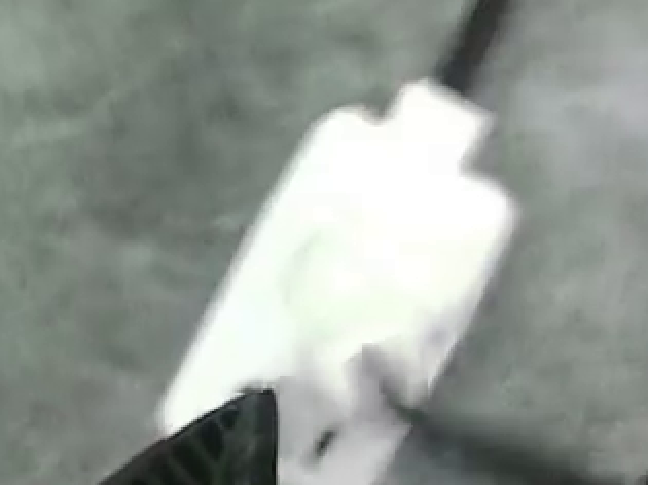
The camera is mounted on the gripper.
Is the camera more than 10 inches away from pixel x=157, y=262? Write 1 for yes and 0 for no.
0
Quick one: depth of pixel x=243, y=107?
5.0 inches.
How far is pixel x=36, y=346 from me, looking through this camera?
5.2 inches.
